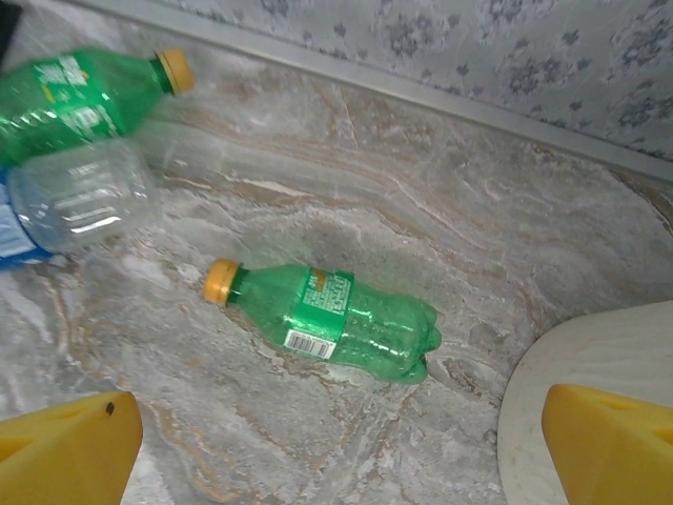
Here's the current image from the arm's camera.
A hand reaching in from which edge of the photo is less likely to knock the orange cap at 221,281, right or left?
Answer: right
If air were blown at the bin at 549,368 from the photo's middle outward, which way would the bin at 549,368 be pushed, left or right?
Answer: right
Which side of the frame should the arm head for if it wants to avoid the orange cap at 221,281: right or left?
Answer: right
